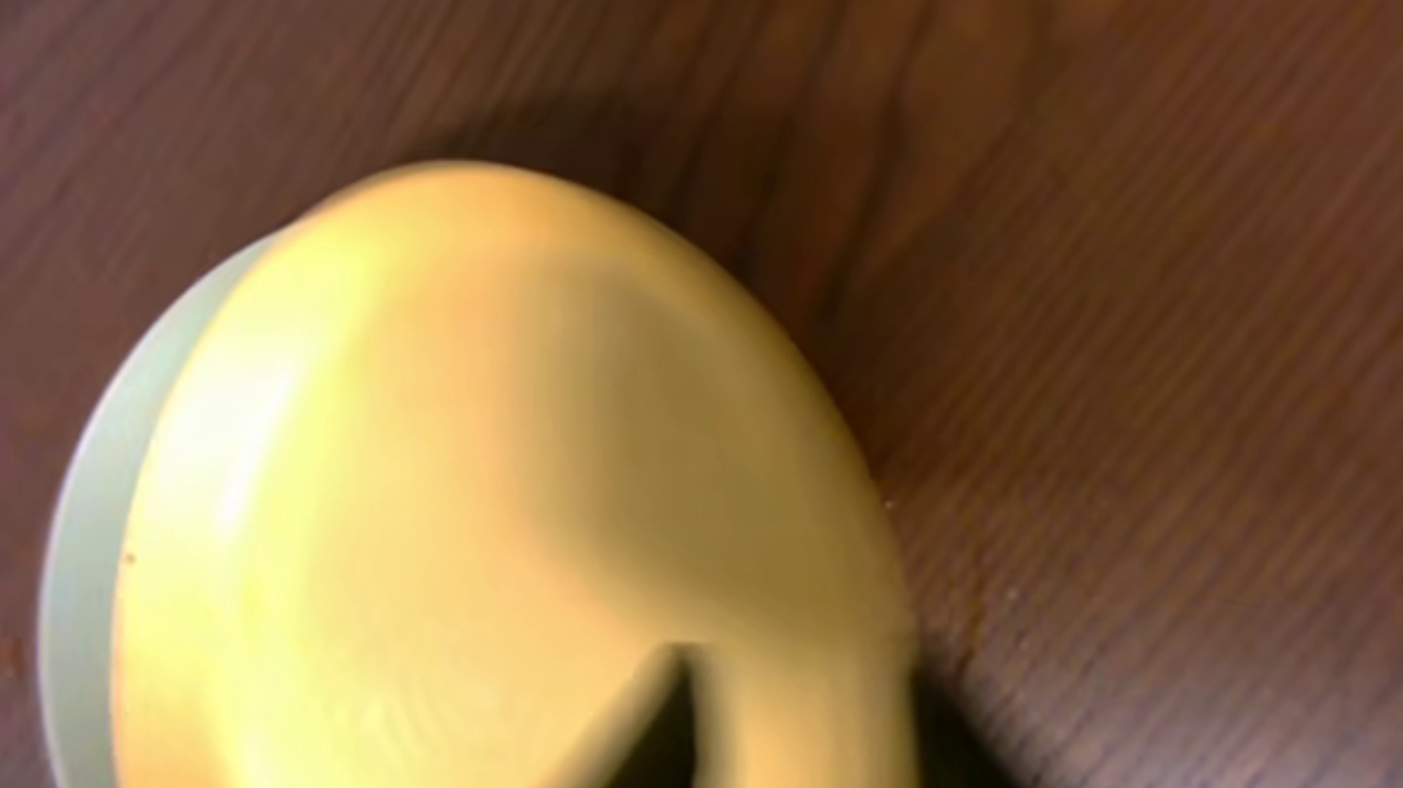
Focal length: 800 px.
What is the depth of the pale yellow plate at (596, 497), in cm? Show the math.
Actual size ≈ 16.6 cm
Edge pixels: (135, 506), (881, 510)
Apparent size = √((881 − 135)² + (510 − 506)²) = 746 px
Distance from the camera = focal length × actual size / apparent size = 800 × 16.6 / 746 = 17.8 cm
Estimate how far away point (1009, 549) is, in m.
0.17
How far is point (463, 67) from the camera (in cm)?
20.2
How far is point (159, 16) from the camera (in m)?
0.23
